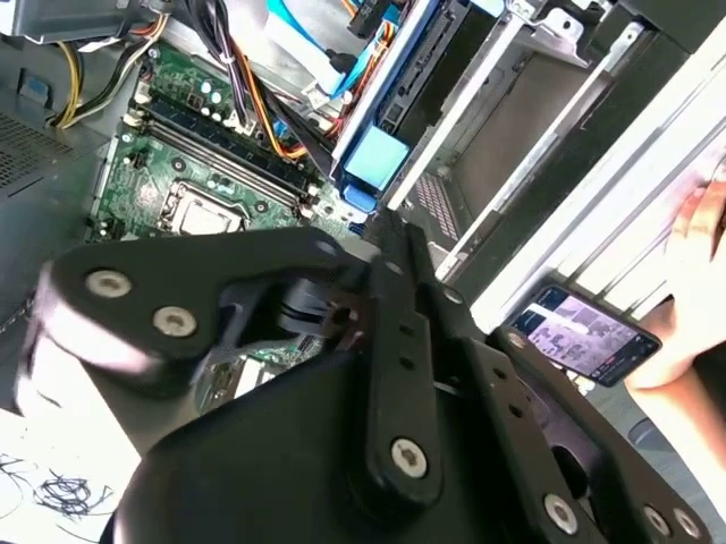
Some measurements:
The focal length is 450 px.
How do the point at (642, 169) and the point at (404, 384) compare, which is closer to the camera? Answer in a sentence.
Comparing how far the point at (642, 169) and the point at (404, 384) are from the camera, the nearer is the point at (404, 384).

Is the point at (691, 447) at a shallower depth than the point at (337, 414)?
no

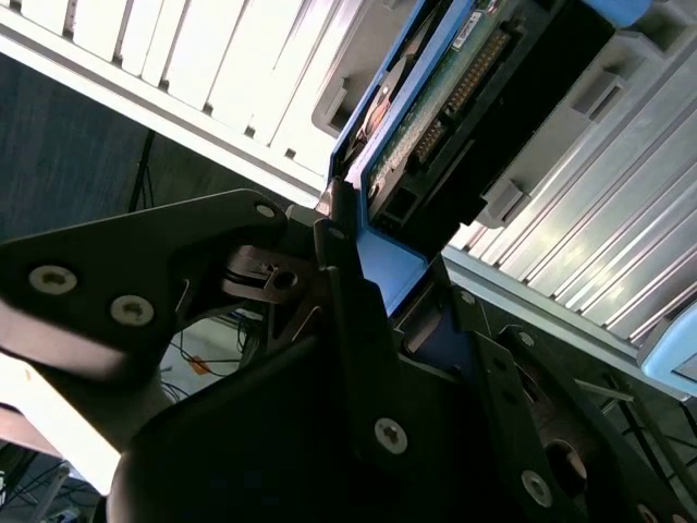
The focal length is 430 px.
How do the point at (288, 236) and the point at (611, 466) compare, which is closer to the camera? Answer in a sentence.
Comparing how far the point at (288, 236) and the point at (611, 466) are from the camera, the nearer is the point at (611, 466).

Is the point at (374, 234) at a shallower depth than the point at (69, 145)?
yes

